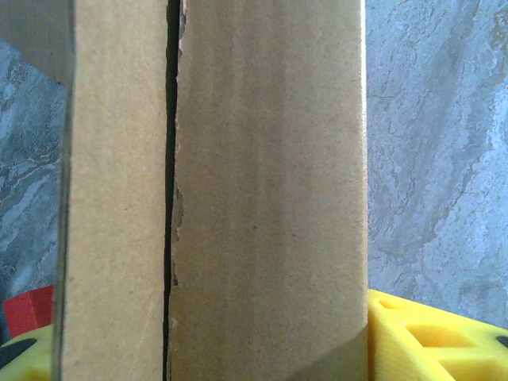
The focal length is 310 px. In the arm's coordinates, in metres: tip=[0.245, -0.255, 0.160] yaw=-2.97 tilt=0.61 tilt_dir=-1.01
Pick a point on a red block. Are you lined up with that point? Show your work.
Red block: at (28, 311)
Where the gripper would land if lowered vertically: (262, 308)
Offset right in the picture ≈ -0.223 m
Offset up in the picture ≈ -0.046 m
Picture right, in the arm's axes = (cos(yaw), sin(yaw)) = (cos(-2.97), sin(-2.97)) = (-0.985, -0.171)
Picture up, in the arm's axes = (-sin(yaw), cos(yaw)) = (0.171, -0.985)
Move = offset right * picture right + offset up * picture up = -0.223 * (-0.985, -0.171) + (-0.046) * (0.171, -0.985) = (0.212, 0.083) m
New position = tip + move = (0.245, -0.255) + (0.212, 0.083) = (0.457, -0.172) m
Distance to move = sqrt(0.212^2 + 0.083^2) = 0.228 m
Lined up (within 0.02 m)? 0.228 >= 0.02, so no
